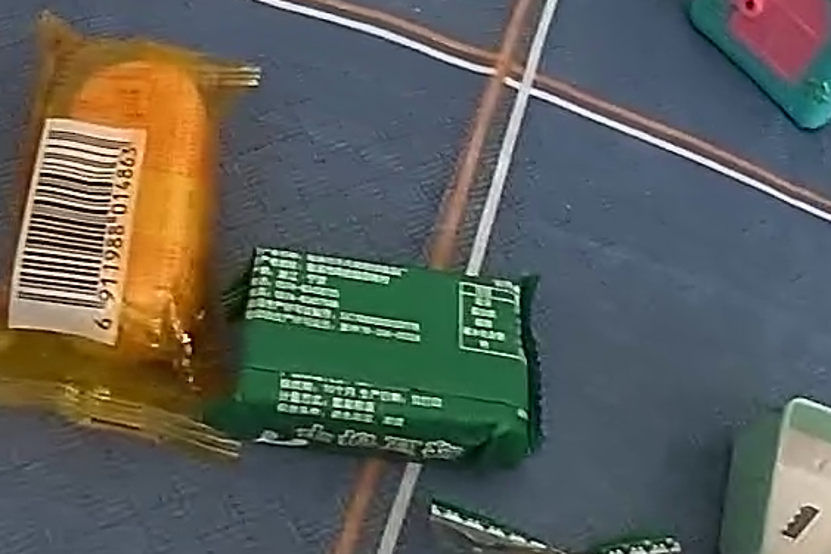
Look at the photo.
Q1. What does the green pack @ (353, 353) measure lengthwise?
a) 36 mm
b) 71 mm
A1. b) 71 mm

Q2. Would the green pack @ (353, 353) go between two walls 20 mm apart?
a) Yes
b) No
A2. b) No

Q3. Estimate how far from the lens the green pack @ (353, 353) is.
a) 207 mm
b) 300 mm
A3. a) 207 mm

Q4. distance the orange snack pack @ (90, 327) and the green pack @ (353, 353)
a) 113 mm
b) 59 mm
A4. b) 59 mm

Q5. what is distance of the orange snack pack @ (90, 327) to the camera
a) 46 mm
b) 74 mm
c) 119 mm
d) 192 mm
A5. d) 192 mm

